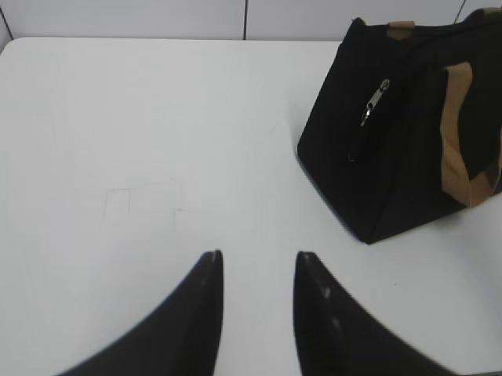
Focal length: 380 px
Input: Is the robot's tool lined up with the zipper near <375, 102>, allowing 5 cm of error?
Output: no
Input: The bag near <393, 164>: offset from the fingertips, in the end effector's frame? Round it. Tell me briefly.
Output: You'd move 13 cm right, 4 cm down and 24 cm forward.
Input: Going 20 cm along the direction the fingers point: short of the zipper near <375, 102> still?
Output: yes
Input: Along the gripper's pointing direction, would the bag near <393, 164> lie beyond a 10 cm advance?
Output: yes
